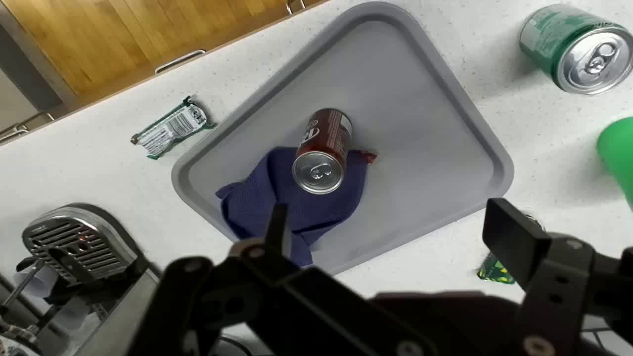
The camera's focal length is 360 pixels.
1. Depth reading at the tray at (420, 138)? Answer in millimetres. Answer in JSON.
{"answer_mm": 450}
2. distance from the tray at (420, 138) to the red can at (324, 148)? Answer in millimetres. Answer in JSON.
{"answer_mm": 148}
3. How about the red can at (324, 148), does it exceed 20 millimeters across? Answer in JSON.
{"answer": true}
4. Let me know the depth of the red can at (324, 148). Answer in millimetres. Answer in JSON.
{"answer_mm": 366}
